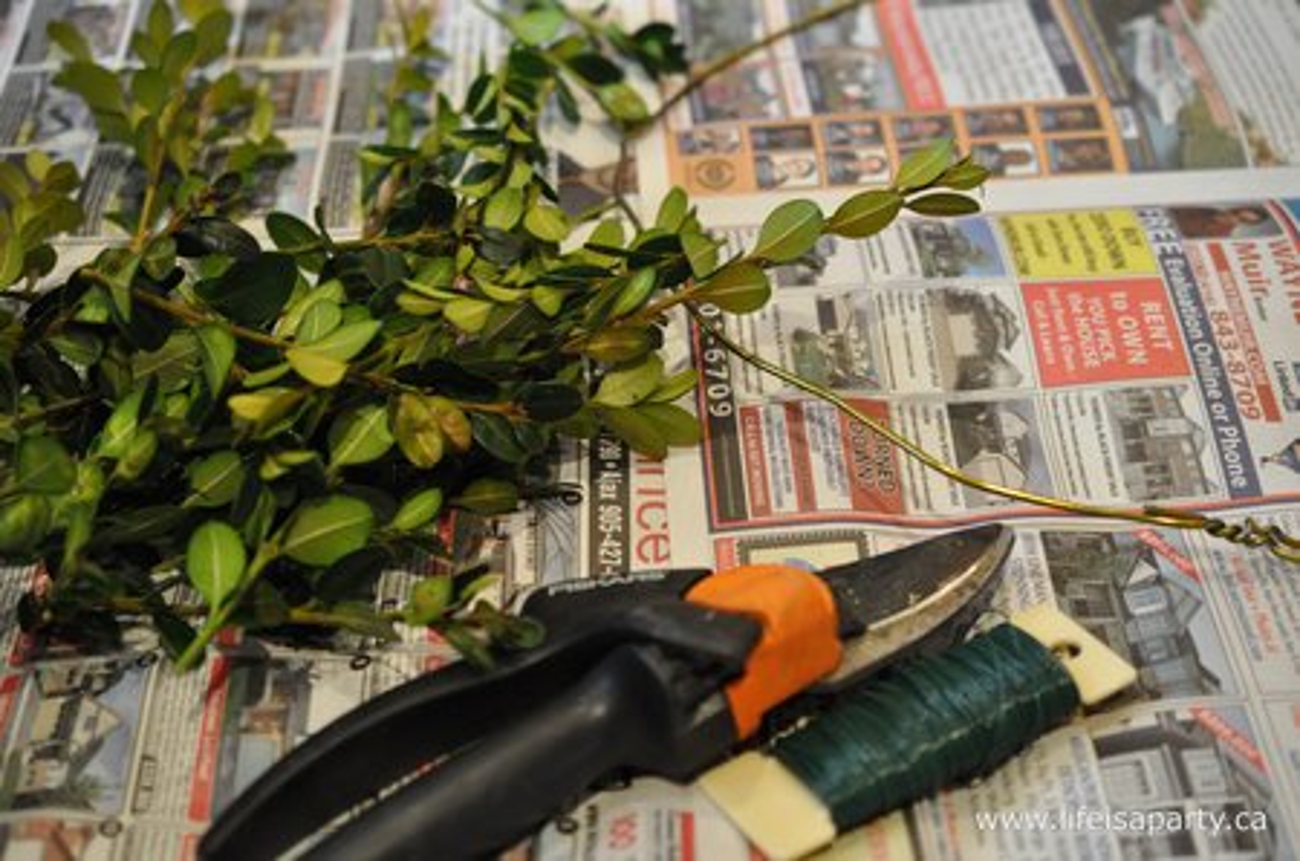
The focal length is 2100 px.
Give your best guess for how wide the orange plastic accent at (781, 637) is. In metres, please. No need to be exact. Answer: 0.03 metres.
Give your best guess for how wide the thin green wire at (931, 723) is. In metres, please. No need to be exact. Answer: 0.03 metres.
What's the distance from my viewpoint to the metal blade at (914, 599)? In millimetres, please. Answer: 518 millimetres.
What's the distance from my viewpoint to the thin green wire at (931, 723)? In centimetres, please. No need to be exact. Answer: 50 centimetres.
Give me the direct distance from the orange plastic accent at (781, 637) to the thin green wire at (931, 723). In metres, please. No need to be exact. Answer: 0.04 metres.
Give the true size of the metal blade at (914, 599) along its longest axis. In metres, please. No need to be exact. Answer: 0.06 metres.
